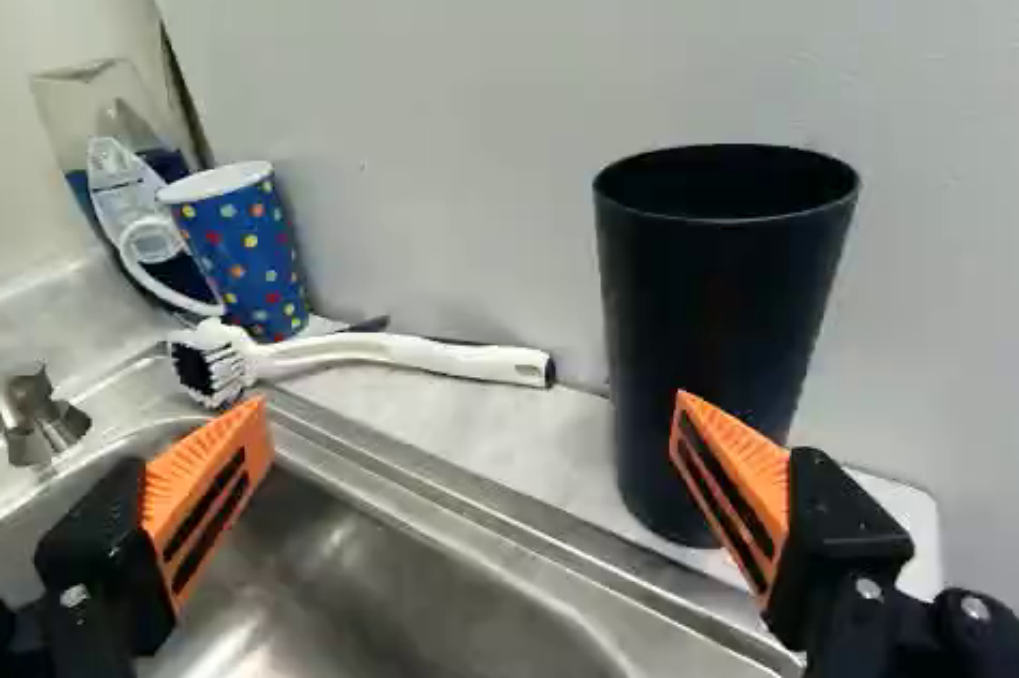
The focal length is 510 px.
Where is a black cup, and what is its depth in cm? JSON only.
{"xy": [715, 297], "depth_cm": 16.7}
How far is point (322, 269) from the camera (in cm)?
45.3
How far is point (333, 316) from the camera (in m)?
0.475
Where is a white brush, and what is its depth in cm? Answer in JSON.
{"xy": [406, 357], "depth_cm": 38.0}
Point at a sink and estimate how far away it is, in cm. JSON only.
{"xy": [385, 661], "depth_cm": 36.7}
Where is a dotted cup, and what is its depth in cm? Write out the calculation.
Pixel: (237, 252)
Opposite edges: (200, 271), (295, 236)
Size in the image = sqrt((295 - 200)^2 + (271 - 236)^2) = 101 px
Real size: about 7.7 cm
Distance from the camera = focal length * real size / size in the image = 510 * 7.7 / 101 = 38.9 cm
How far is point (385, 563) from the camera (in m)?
0.302
